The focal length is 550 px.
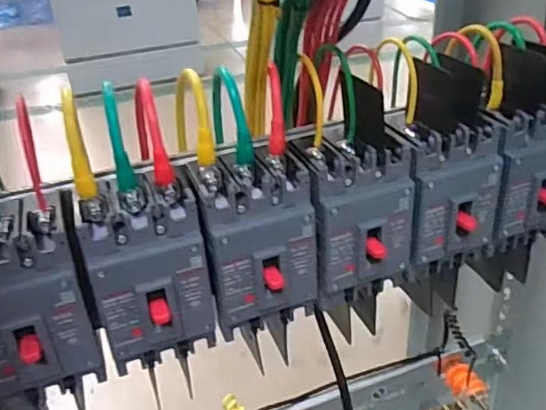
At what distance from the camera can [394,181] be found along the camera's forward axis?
0.407m

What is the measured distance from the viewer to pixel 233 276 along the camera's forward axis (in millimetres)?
388

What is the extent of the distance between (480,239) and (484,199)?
0.145 ft

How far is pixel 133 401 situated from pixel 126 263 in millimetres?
716

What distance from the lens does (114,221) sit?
348mm

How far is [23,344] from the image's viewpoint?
0.345 meters

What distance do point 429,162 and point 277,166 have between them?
0.117 m

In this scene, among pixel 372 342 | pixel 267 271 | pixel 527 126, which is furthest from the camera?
pixel 372 342

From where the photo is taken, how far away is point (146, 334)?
381mm

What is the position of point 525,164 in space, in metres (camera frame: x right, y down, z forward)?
(0.201, -0.033, 0.439)

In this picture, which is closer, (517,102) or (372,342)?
(517,102)

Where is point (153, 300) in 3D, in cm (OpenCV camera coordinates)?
(-8.0, 6.3, 37.0)

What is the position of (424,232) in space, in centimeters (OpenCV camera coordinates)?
(11.9, 2.1, 43.7)

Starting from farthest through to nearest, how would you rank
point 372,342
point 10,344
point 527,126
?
1. point 372,342
2. point 527,126
3. point 10,344

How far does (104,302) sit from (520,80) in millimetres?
357

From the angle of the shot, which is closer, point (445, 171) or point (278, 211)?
point (278, 211)

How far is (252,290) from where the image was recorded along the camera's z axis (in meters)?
0.398

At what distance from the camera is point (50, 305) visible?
345mm

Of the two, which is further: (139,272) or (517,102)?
(517,102)

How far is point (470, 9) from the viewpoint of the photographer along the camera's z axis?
61.0cm

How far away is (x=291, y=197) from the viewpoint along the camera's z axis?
0.390 metres

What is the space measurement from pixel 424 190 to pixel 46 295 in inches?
10.70

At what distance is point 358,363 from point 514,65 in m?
0.875
